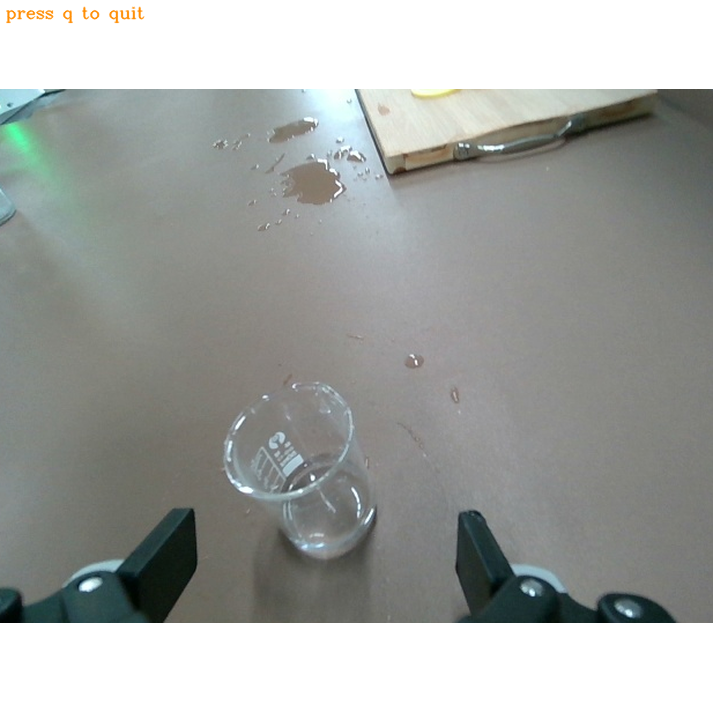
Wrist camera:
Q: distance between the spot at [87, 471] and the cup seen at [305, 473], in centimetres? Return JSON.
{"result_cm": 12.9}
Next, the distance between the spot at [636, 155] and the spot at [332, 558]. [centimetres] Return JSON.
{"result_cm": 37.5}
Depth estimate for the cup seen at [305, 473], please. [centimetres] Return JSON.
{"result_cm": 21.1}
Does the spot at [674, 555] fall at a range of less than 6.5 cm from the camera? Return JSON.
{"result": false}
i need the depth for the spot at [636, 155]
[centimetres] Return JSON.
{"result_cm": 35.0}
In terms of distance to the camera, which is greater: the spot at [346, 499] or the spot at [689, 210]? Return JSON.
{"result": "spot at [689, 210]"}
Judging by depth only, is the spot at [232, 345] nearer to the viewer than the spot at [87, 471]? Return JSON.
{"result": false}
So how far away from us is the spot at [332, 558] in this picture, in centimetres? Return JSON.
{"result_cm": 18.6}
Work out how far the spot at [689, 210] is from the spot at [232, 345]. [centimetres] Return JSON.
{"result_cm": 31.3}
